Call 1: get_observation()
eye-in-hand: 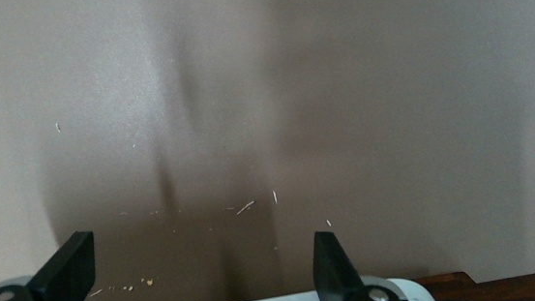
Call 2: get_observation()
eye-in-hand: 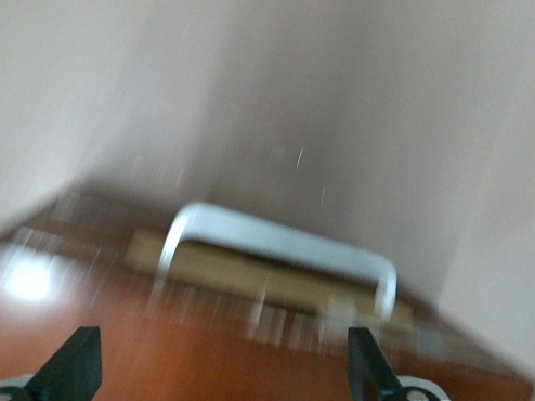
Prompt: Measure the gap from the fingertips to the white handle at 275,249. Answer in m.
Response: ~0.128 metres

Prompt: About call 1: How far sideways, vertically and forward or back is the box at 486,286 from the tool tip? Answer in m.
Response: right by 0.209 metres, down by 0.092 metres, forward by 0.115 metres

